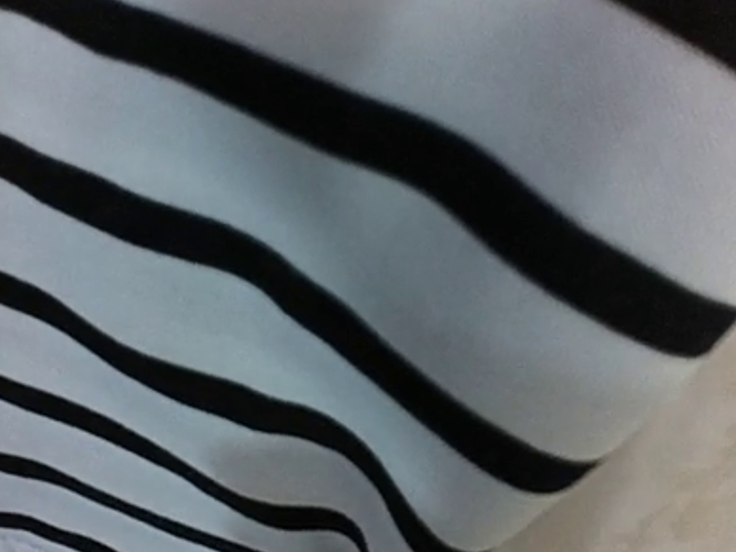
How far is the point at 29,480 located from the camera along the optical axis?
0.330 feet

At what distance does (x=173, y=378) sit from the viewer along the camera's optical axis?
0.242ft

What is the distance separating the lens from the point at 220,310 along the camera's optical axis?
2.55 inches

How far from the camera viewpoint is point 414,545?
71 millimetres

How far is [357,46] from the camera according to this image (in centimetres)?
4.4

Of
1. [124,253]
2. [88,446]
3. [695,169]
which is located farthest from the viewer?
[88,446]

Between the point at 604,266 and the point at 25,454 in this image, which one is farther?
the point at 25,454

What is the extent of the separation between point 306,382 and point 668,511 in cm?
4.8

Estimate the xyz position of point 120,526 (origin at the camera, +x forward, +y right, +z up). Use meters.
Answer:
(0.101, -0.043, -0.043)

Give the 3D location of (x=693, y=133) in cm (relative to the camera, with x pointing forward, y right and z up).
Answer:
(3.9, 2.2, 1.0)

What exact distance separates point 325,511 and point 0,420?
0.056 meters

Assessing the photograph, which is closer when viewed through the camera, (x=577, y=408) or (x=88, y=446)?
(x=577, y=408)

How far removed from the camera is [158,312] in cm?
6.8

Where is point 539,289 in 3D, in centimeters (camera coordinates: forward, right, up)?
(4.9, 1.3, -0.1)

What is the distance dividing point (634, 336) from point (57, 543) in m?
0.117

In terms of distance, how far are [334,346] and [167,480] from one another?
0.148 ft

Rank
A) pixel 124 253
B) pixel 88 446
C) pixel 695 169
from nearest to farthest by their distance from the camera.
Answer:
1. pixel 695 169
2. pixel 124 253
3. pixel 88 446

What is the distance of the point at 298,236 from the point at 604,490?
0.047 meters

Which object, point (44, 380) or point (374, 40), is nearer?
point (374, 40)

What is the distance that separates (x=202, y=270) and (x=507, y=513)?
0.040 meters

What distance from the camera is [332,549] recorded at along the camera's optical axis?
86 millimetres

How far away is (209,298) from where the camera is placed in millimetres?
64

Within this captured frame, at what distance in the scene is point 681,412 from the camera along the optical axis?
0.062 m
